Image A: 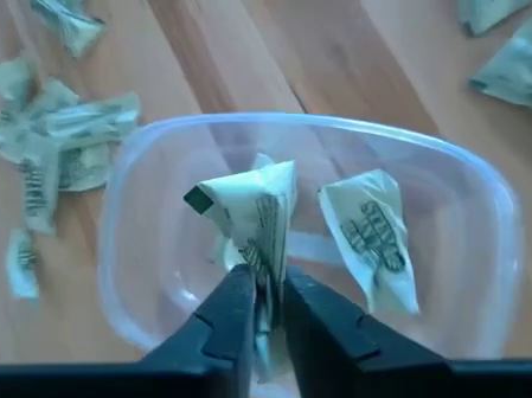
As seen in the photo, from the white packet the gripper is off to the left.
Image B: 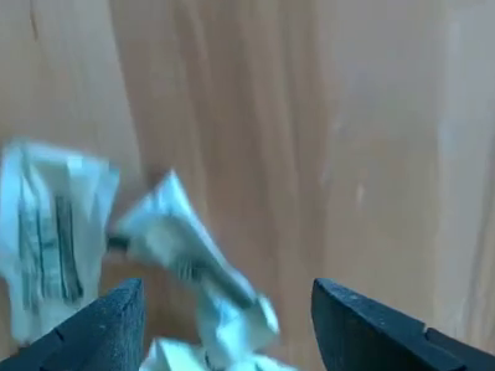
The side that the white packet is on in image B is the left.
